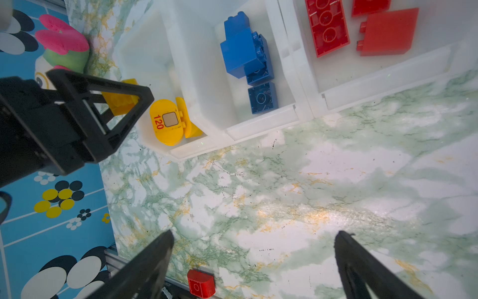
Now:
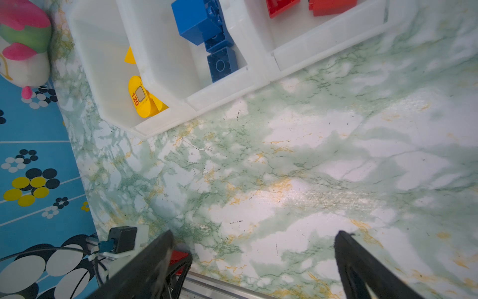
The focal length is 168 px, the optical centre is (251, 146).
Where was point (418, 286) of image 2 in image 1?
out of view
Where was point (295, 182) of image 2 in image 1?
[333, 215]
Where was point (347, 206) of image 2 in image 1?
[391, 245]
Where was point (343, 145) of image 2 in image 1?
[388, 182]
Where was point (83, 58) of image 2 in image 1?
hidden
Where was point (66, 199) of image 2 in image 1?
[88, 210]
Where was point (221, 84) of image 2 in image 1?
[264, 119]
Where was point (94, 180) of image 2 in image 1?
[118, 195]
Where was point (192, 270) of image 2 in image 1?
[215, 294]
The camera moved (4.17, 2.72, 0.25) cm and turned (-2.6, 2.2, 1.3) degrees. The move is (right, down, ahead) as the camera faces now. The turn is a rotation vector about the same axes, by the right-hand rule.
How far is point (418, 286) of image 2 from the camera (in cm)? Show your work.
Match in image 1: out of view, so can't triangulate
Depth ≈ 18.5 cm
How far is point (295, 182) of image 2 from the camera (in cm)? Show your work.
Match in image 1: (333, 215)
Lens distortion: small
Corrected for the turn = (333, 215) rotated by (2.6, -2.2, -1.3) degrees = (325, 203)
Parallax in x = 325 - 295 = 30 px
Pixels from centre = 325 - 251 = 74 px
Depth = (focal length × move right - pixels from centre × move ahead) / parallax = (168 × 4.17 - 74 × 0.25) / 30 = (700.56 - 18.5) / 30 = 682.06 / 30 = 22.7 cm
